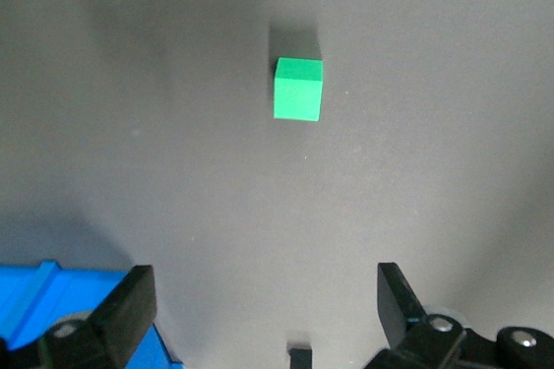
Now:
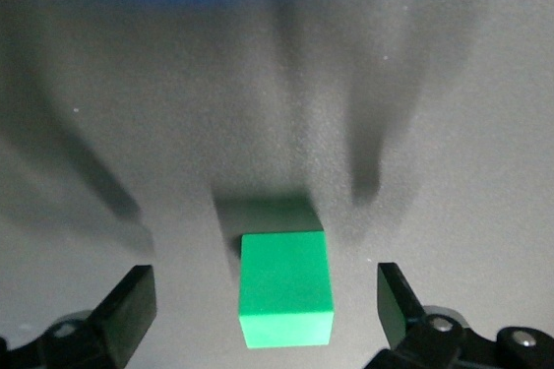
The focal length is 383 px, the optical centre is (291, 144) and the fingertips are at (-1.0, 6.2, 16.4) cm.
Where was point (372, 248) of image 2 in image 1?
[350, 77]
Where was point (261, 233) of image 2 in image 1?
[289, 57]
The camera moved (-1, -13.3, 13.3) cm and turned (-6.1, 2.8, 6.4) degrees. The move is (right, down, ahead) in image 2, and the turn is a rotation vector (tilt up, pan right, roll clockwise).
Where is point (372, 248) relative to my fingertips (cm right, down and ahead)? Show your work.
In image 1: (350, 77)
Lens distortion: small
Corrected for the turn = (350, 77) rotated by (6.1, -2.8, -6.4) degrees = (322, 29)
Parallax in y = 29 - 248 = -219 px
Pixels from centre = 29 - 144 = -115 px
Depth = (focal length * move down - pixels from centre * move ahead) / parallax = (383 * (-13.3) - (-115) * 13.3) / (-219) = (-5093.9 - (-1529.5)) / (-219) = -3564.4 / (-219) = 16.3 cm
Right of the camera = (x - centre x) * depth / focal length = (372 - 291) * 16.3 / 383 = 3.4 cm
Down from the camera = (y - centre y) * depth / focal length = (248 - 144) * 16.3 / 383 = 4.4 cm
Offset = (right, down, depth) - fingertips = (3.4, 4.4, 16.3) - (-1.0, 6.2, 16.4) = (4.4, -1.8, -0.1) cm
Between the fingers? maybe
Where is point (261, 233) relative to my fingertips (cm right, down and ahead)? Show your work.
In image 1: (289, 57)
Lens distortion: small
Corrected for the turn = (289, 57) rotated by (6.1, -2.8, -6.4) degrees = (258, 15)
Parallax in y = 15 - 233 = -218 px
Pixels from centre = 15 - 144 = -129 px
Depth = (focal length * move down - pixels from centre * move ahead) / parallax = (383 * (-13.3) - (-129) * 13.3) / (-218) = (-5093.9 - (-1715.7)) / (-218) = -3378.2 / (-218) = 15.5 cm
Right of the camera = (x - centre x) * depth / focal length = (261 - 291) * 15.5 / 383 = -1.2 cm
Down from the camera = (y - centre y) * depth / focal length = (233 - 144) * 15.5 / 383 = 3.6 cm
Offset = (right, down, depth) - fingertips = (-1.2, 3.6, 15.5) - (-1.0, 6.2, 16.4) = (-0.2, -2.6, -0.9) cm
Between the fingers? no
